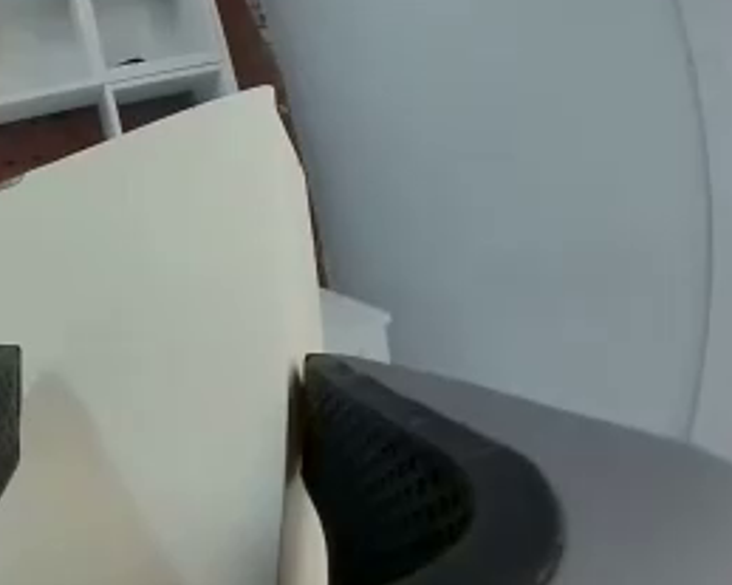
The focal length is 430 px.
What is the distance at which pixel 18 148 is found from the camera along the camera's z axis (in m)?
0.794

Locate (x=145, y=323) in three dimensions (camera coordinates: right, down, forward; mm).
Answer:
(-51, 10, 97)

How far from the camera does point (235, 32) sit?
1105mm

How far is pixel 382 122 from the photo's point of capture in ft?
3.358

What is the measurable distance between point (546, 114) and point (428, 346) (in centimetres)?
67.7

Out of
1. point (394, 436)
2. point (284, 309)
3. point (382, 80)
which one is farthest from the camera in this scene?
point (382, 80)

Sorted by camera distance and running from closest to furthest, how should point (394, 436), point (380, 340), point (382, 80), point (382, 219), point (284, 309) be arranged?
1. point (394, 436)
2. point (284, 309)
3. point (380, 340)
4. point (382, 80)
5. point (382, 219)

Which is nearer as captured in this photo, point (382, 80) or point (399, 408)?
point (399, 408)

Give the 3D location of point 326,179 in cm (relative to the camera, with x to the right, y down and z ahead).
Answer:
(-10.7, -33.4, 129.9)

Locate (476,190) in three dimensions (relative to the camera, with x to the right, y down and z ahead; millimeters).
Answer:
(229, -195, 921)

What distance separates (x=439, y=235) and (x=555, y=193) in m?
0.311

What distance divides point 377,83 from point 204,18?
17.17 inches

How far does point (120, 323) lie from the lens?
0.314 ft

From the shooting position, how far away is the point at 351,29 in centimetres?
94.0

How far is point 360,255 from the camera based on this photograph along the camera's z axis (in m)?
1.322

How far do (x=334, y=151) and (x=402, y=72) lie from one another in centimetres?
36.5

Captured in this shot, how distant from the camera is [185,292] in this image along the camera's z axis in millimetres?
101

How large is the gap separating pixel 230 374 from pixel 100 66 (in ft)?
2.807

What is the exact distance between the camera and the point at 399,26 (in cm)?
84.1

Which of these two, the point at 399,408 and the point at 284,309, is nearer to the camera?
the point at 399,408

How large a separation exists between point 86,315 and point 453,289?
3.391 feet

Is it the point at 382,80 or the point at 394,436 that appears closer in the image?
the point at 394,436

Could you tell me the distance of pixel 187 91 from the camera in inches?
38.80
